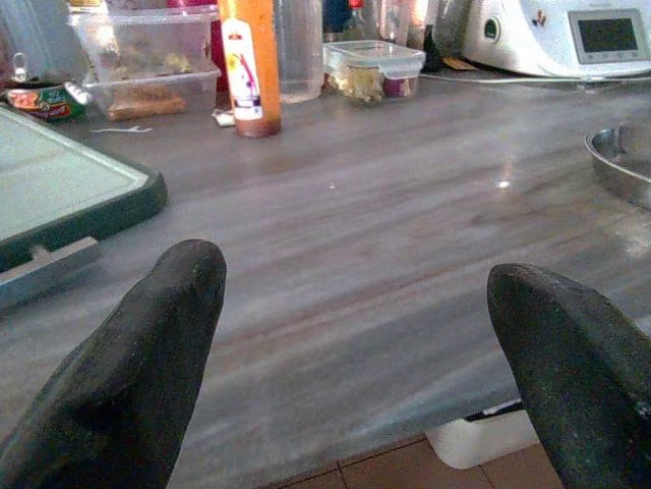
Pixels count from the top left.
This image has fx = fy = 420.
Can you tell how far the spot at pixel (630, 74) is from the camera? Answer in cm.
approx. 63.0 cm
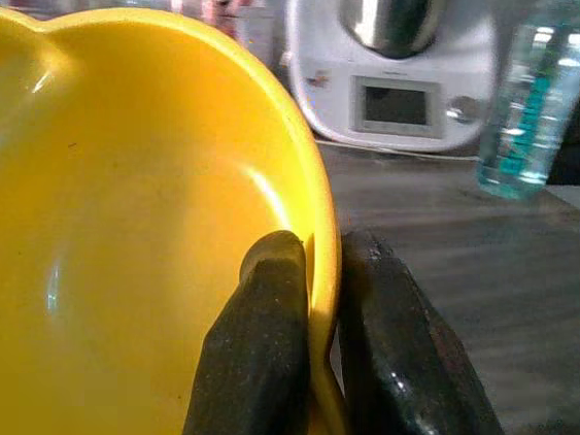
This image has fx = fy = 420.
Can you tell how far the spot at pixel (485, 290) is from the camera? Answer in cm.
approx. 31.9 cm
